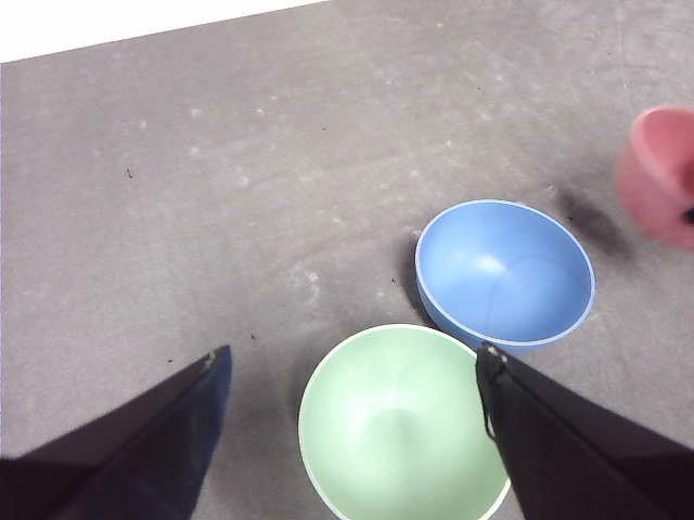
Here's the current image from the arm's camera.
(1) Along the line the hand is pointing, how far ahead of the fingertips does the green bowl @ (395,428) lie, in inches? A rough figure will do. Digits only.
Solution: 8
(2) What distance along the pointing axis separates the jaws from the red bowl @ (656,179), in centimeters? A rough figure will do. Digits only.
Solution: 28
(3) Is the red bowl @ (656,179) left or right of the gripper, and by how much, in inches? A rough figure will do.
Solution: 10 to the right
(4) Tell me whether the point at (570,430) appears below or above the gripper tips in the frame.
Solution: below
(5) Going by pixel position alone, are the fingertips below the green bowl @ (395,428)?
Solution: no
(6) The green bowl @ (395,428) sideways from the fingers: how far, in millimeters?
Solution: 32 to the right
